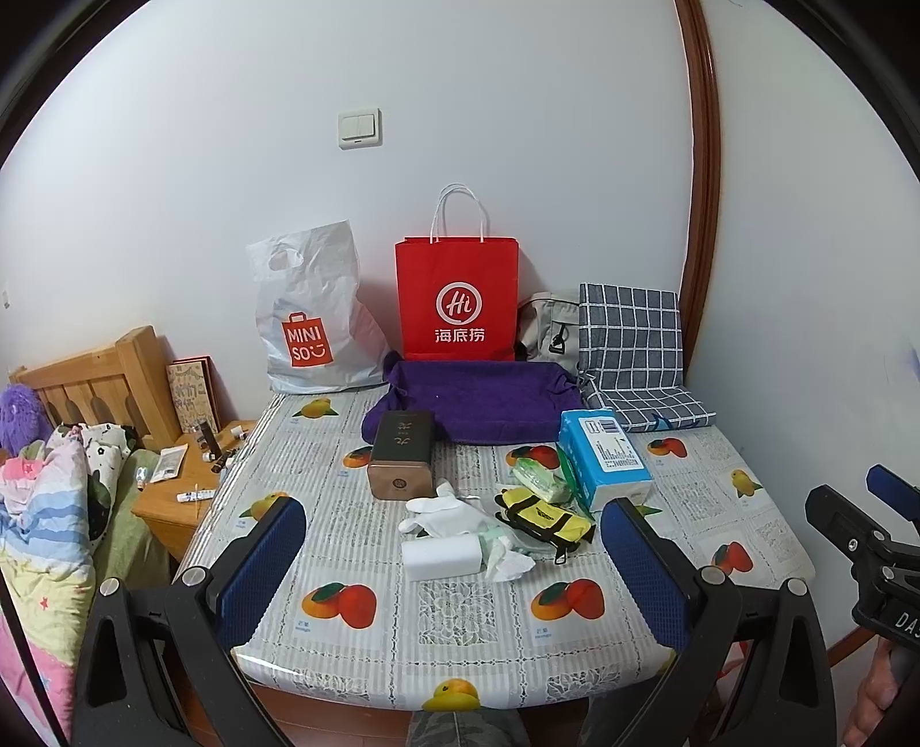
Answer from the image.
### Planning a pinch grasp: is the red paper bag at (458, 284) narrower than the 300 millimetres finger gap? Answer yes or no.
Yes.

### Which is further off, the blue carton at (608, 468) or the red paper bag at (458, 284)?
The red paper bag.

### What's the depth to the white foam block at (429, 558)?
338 millimetres.

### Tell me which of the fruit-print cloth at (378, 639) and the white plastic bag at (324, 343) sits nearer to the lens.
The fruit-print cloth.

